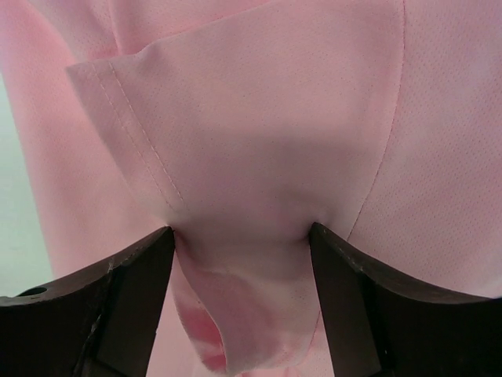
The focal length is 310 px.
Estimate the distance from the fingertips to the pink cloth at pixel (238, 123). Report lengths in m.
0.051 m
